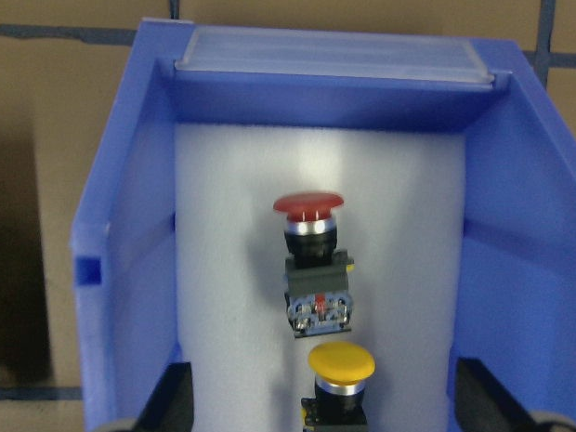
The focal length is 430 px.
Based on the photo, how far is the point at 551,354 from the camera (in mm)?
192

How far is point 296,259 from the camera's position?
235mm

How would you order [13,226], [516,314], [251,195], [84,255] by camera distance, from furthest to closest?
1. [13,226]
2. [251,195]
3. [516,314]
4. [84,255]

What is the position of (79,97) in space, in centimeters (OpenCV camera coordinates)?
(-13.1, -7.5, 27.2)

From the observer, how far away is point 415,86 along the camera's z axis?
0.717 feet

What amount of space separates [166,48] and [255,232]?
111mm

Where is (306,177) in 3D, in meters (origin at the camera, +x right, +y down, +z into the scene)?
(0.011, -0.023, 0.257)

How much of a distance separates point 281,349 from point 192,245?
0.085 meters

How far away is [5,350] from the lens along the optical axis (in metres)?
0.291

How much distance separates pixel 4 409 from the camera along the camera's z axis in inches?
11.70

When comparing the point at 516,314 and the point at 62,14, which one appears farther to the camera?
the point at 62,14

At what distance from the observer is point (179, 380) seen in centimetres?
13.2

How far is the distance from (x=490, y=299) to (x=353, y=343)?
0.279ft

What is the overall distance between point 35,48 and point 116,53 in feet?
0.161

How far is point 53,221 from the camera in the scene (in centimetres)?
28.2

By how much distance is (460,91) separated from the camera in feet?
0.727

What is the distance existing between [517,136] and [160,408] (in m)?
0.201

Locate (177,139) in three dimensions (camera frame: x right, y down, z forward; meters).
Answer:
(-0.063, -0.044, 0.249)

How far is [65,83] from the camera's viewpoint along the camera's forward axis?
0.888ft

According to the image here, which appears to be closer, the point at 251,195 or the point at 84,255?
the point at 84,255

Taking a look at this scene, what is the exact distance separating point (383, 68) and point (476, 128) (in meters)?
0.073

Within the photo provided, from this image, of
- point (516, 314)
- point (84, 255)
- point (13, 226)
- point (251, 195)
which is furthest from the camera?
point (13, 226)

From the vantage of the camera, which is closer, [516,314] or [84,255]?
[84,255]
